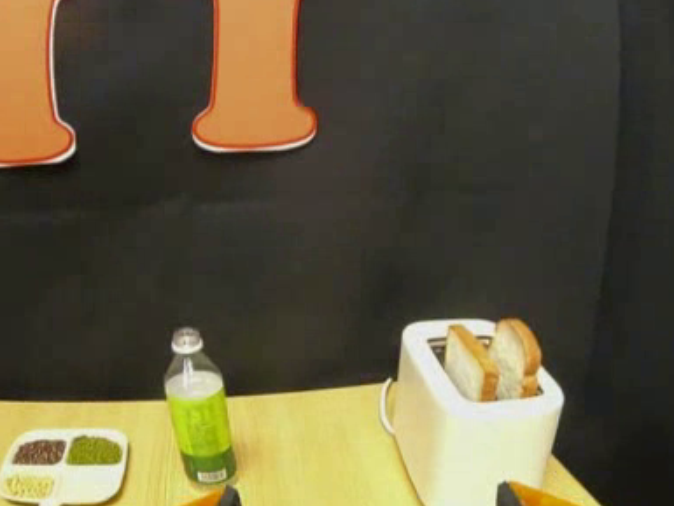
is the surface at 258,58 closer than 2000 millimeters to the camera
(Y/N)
Y
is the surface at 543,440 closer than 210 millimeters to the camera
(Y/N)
N
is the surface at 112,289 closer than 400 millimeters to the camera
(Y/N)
N
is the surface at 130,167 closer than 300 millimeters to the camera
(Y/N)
N
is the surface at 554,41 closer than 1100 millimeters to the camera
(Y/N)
Y
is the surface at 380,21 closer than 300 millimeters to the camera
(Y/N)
N
